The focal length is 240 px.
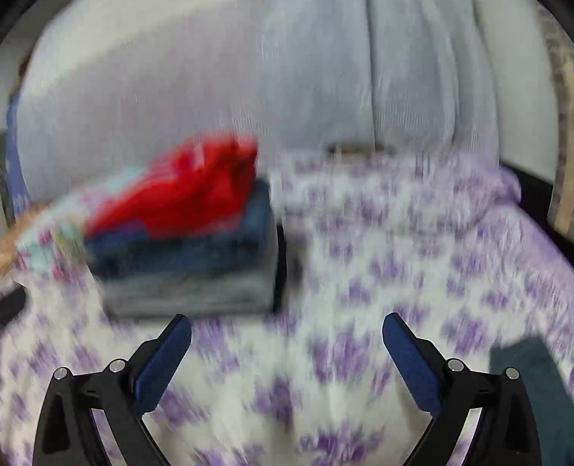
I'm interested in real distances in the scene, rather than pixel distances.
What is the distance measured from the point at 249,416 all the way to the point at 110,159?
2.835 ft

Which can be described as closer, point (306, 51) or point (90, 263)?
point (90, 263)

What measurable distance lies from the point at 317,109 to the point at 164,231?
1.520ft

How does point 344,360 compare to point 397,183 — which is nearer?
point 344,360

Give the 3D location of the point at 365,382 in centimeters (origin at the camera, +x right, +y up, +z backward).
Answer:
(7.6, -14.3, -18.4)

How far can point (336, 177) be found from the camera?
516mm

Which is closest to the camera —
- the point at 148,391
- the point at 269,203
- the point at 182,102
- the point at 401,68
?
the point at 148,391

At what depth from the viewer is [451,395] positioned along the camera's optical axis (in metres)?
0.046

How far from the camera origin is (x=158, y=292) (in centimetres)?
25.3

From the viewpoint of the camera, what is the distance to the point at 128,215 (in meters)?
0.222

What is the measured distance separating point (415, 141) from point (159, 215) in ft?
1.985

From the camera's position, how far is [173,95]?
54.9 centimetres

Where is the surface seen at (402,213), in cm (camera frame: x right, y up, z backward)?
(23.1, 4.3, -43.5)

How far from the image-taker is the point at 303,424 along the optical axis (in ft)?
0.503

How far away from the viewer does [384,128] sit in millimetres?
523

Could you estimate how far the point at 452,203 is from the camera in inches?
17.04

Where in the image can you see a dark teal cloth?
(535,402)

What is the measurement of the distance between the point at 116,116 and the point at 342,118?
703mm
